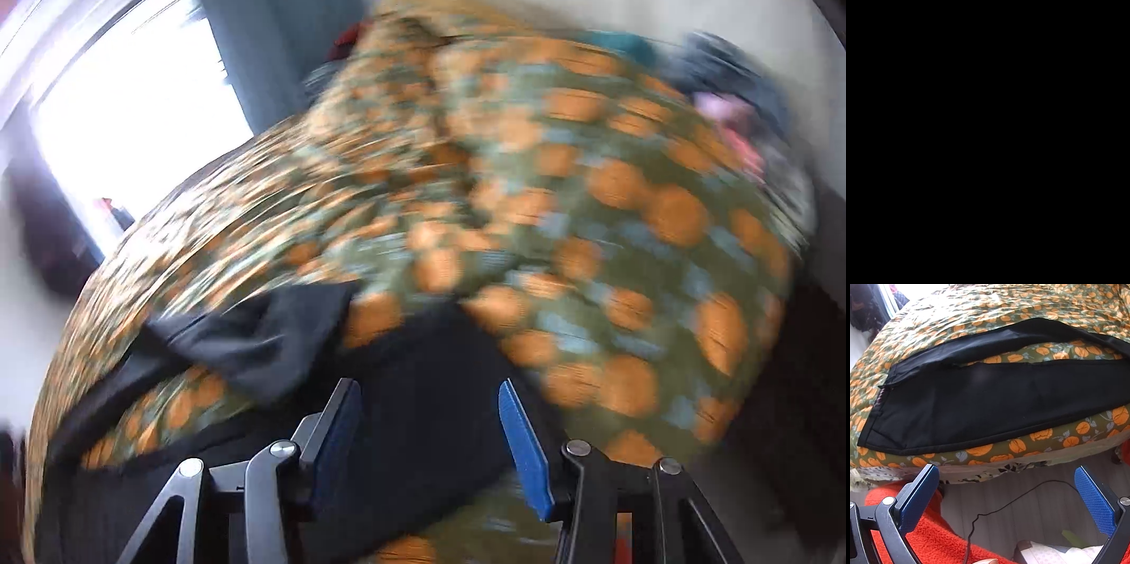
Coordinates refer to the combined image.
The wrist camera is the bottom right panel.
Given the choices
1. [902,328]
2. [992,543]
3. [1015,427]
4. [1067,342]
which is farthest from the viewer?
[902,328]

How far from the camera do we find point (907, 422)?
0.34m

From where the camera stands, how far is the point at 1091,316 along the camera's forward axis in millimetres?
510

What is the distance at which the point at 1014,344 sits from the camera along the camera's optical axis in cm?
41.7

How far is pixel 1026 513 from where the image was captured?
2.089 ft

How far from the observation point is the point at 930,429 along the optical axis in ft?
1.05

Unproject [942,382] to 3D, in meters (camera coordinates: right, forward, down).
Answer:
(-0.117, 0.381, -0.102)

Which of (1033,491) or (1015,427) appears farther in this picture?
(1033,491)

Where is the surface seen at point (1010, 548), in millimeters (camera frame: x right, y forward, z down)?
(74, 561, 545)

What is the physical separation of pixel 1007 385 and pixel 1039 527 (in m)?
0.61

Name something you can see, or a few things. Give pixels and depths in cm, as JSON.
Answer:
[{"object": "flowered bedspread", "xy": [982, 310], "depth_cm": 65.8}]

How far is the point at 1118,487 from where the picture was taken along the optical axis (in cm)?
56.5

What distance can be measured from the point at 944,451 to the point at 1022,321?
47.2 centimetres

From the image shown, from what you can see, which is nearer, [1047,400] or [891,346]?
[1047,400]

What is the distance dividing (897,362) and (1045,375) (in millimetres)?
538

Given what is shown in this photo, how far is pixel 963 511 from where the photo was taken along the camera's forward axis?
0.69 metres

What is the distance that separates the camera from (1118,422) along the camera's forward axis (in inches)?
10.80

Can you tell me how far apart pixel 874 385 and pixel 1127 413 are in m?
0.77
